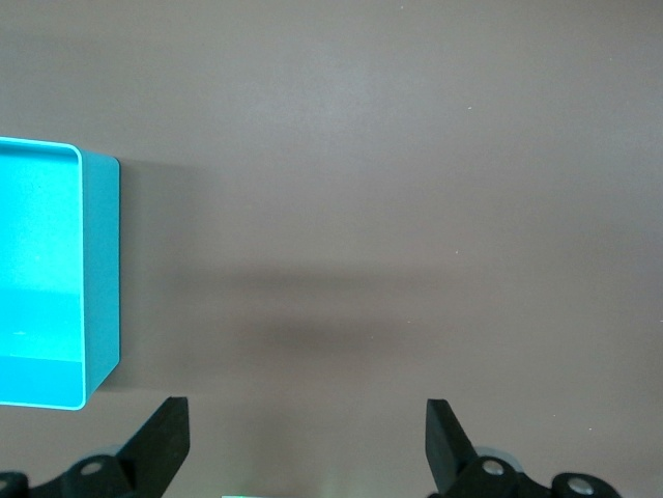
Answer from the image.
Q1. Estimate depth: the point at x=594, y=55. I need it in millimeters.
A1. 513 mm

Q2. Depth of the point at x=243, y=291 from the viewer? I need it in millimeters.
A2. 573 mm

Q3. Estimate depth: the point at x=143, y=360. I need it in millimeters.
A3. 591 mm

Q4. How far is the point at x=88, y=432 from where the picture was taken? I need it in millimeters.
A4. 614 mm

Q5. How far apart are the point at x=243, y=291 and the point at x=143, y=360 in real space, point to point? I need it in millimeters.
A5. 187 mm

